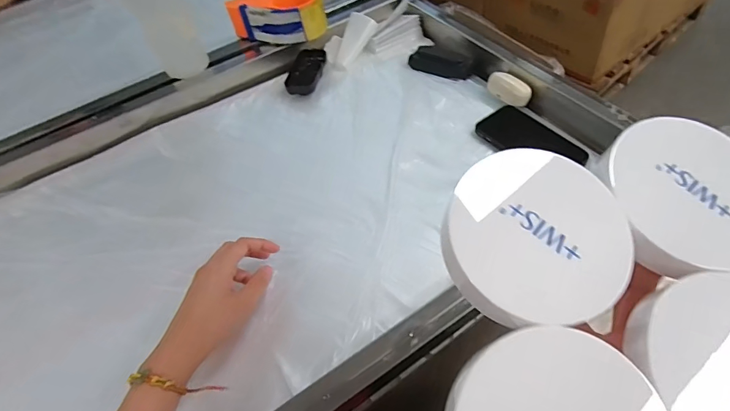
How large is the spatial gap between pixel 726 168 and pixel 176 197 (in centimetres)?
58.3

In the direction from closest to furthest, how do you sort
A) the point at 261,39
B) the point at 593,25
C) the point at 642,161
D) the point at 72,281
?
1. the point at 642,161
2. the point at 72,281
3. the point at 261,39
4. the point at 593,25

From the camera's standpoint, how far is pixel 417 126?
634mm

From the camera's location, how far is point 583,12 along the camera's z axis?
1390mm

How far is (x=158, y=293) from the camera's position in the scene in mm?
517

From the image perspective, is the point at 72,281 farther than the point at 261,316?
Yes

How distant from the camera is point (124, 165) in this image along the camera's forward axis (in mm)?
671

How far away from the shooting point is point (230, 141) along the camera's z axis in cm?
67.2

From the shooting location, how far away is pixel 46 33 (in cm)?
102.2

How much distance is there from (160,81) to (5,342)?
443 mm

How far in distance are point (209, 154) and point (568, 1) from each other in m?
1.364

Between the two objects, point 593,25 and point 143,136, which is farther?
point 593,25

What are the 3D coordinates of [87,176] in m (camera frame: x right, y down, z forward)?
(-0.404, -0.043, 0.667)

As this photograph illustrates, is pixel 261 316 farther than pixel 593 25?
No

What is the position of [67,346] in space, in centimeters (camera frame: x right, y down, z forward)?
(-31.7, 15.1, 49.0)

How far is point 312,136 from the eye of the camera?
0.656 meters

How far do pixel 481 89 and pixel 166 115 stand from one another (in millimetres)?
524

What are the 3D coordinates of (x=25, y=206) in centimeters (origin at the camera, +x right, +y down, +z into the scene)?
(-47.1, 0.1, 64.3)

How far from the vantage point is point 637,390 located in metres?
0.145

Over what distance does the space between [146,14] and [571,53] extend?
4.616 feet

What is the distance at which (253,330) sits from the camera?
1.526ft

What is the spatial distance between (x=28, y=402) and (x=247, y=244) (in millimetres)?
259

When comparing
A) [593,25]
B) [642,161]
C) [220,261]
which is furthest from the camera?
[593,25]
